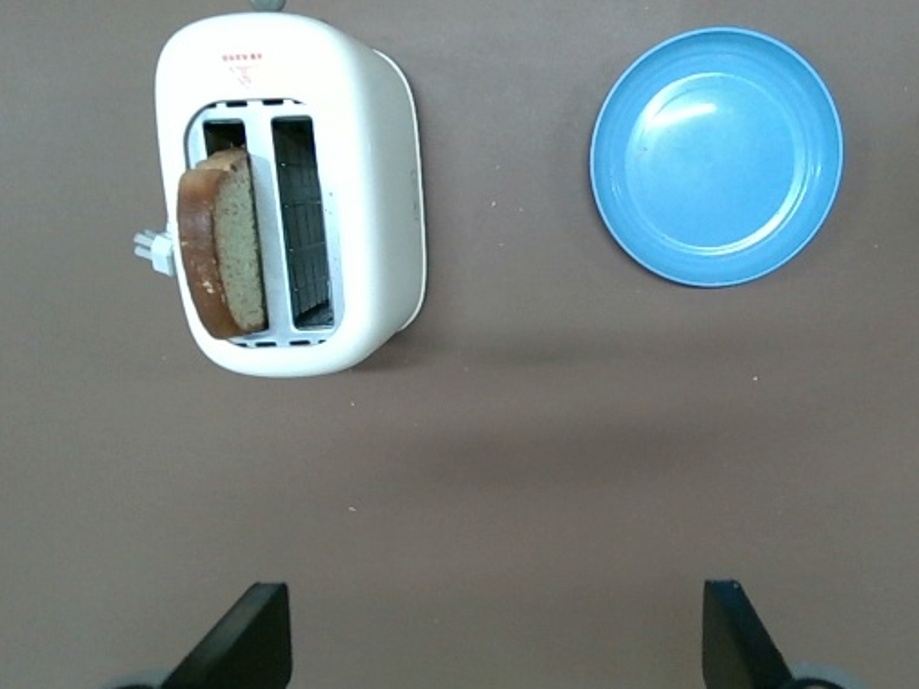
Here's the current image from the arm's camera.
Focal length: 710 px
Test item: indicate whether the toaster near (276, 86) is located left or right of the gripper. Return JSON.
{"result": "left"}
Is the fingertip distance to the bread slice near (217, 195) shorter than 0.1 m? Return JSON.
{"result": false}
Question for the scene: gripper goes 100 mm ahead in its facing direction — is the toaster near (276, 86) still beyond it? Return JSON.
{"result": true}
